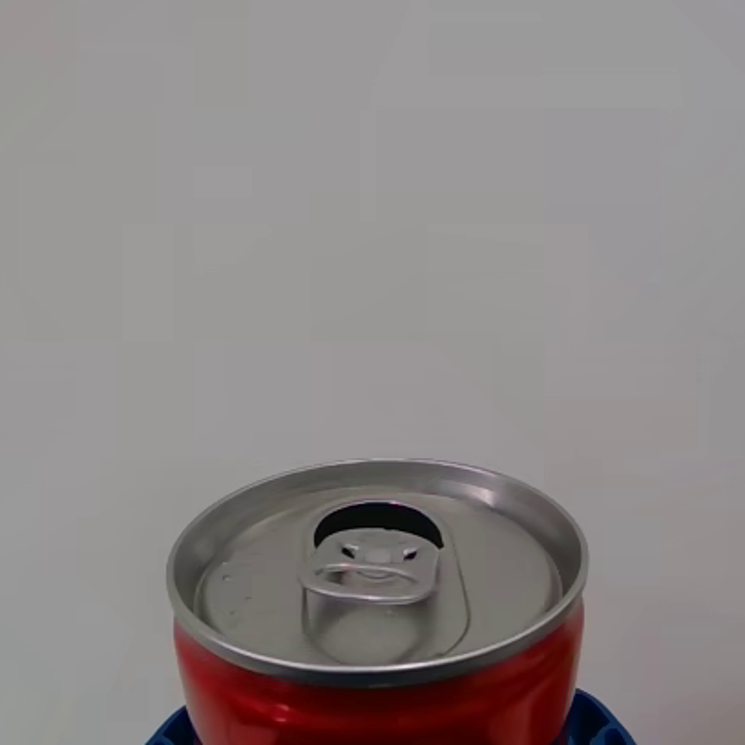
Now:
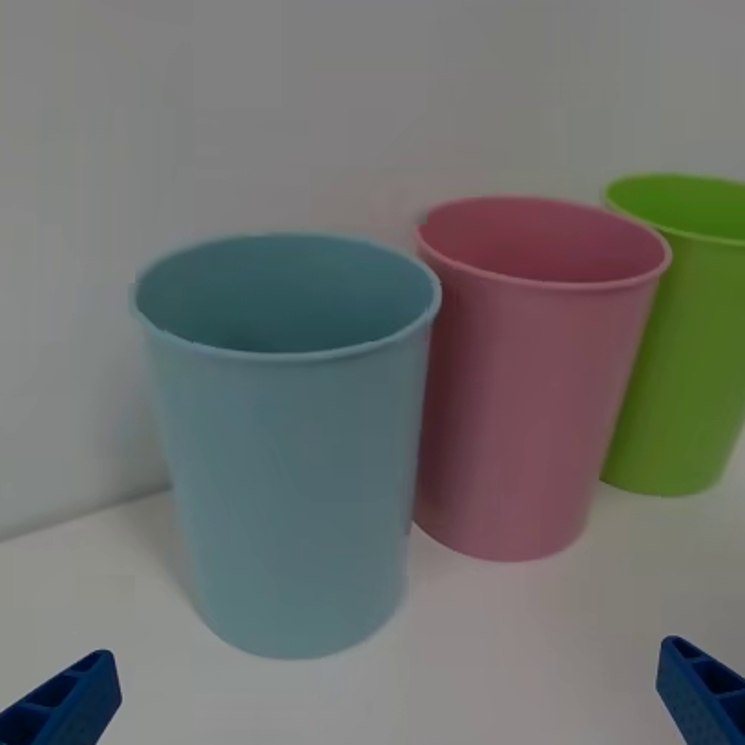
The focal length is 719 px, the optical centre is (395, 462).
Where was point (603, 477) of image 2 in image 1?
out of view
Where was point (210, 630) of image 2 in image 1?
out of view
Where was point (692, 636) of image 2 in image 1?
out of view
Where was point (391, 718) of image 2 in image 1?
out of view
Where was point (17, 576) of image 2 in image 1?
out of view
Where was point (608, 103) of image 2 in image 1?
out of view
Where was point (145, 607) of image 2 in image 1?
out of view
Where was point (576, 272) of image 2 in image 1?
out of view
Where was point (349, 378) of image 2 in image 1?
out of view
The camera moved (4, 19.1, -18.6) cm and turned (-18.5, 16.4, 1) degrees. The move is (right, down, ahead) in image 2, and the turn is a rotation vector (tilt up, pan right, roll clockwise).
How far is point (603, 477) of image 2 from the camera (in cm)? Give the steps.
Same point in image 1: out of view, so can't triangulate
Depth by eye ≈ 61.3 cm
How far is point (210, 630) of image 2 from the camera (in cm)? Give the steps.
Same point in image 1: out of view, so can't triangulate
Depth by eye ≈ 47.0 cm
